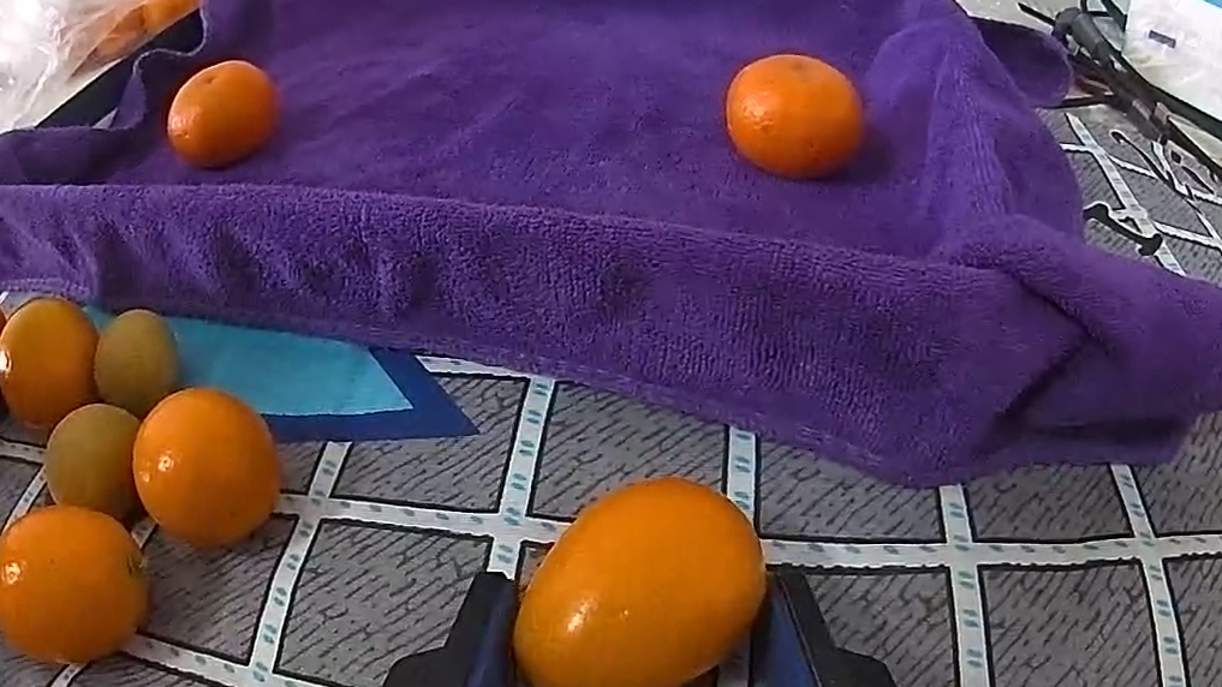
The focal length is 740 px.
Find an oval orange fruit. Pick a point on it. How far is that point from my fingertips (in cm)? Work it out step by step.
Where the fingertips would meet: at (649, 609), depth ≈ 12.9 cm
Oval orange fruit: at (641, 610), depth ≈ 10.0 cm
Forward = object depth - fingertip depth = 10.0 - 12.9 = -2.9 cm
Right of the fingertips ≈ -0.1 cm
Down from the fingertips ≈ -0.8 cm
Total distance = sqrt(forward^2 + right^2 + down^2) = sqrt((-2.9)^2 + (-0.1)^2 + (-0.8)^2) = 3.0 cm
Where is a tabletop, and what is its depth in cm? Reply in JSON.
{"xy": [1049, 670], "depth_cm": 11.1}
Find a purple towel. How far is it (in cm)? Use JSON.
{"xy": [568, 262], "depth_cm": 13.9}
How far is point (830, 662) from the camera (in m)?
0.091
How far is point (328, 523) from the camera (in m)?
0.137
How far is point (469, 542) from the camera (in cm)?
13.4
